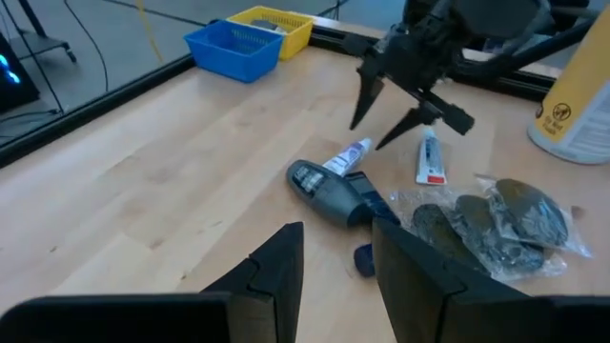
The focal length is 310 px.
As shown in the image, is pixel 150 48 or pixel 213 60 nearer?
pixel 213 60

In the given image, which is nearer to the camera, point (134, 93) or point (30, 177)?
point (30, 177)

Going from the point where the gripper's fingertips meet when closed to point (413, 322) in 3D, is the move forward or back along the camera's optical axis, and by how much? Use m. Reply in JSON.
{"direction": "back", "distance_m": 0.036}

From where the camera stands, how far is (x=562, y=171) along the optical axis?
0.40 meters

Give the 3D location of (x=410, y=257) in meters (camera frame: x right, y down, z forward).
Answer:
(0.025, 0.020, 0.074)

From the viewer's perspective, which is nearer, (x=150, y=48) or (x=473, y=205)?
(x=473, y=205)

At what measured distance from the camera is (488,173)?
39.7 cm

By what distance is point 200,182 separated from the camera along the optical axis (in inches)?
14.66

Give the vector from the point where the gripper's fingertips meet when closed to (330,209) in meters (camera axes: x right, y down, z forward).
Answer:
(0.013, 0.015, 0.199)

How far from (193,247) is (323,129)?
0.809 ft

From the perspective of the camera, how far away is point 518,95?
21.18 inches

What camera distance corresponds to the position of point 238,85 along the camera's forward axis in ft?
1.78

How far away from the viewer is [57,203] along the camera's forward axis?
0.34m

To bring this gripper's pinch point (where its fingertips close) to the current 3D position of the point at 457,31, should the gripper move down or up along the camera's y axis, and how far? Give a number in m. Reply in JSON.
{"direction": "up", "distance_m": 0.163}

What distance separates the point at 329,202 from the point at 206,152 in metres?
0.20

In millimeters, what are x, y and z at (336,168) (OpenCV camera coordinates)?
(35, -8, 373)

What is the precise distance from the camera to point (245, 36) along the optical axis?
609mm

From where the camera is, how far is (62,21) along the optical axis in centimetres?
303.9

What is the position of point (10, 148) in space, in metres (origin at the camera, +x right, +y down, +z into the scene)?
(-0.372, -0.033, 0.383)

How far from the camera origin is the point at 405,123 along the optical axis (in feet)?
1.19

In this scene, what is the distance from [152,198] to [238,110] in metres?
0.20

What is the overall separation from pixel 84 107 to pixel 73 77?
93.45 inches

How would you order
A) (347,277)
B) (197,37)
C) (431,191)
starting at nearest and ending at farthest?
(347,277)
(431,191)
(197,37)

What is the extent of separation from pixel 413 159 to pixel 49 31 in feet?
12.37

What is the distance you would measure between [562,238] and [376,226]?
0.33m

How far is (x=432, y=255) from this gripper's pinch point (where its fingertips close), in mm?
40

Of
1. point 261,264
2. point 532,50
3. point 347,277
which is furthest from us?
point 532,50
